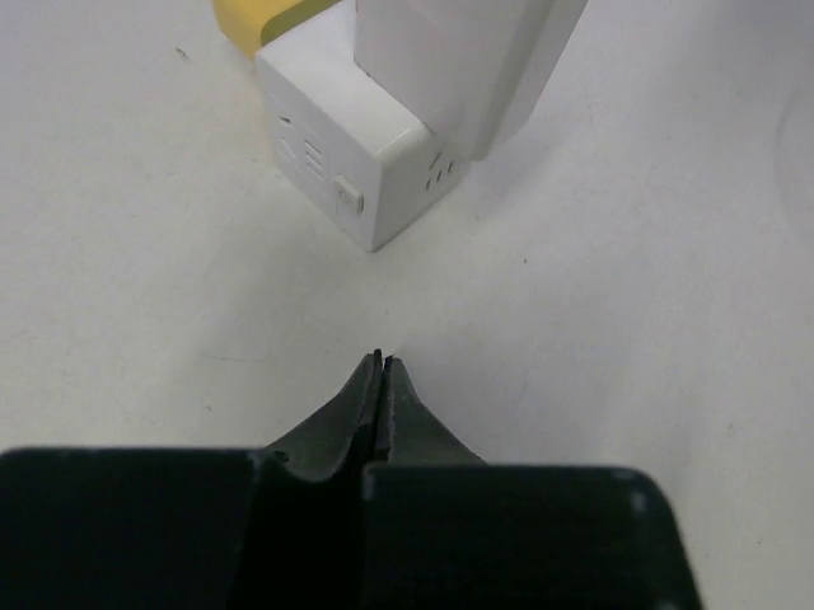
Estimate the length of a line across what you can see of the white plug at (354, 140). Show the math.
Real size ≈ 7.7 cm
Edges: (280, 37), (412, 219)
Apparent size = √((412 − 280)² + (219 − 37)²) = 225 px
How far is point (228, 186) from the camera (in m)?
0.202
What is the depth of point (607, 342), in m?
0.198
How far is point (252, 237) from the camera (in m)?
0.195
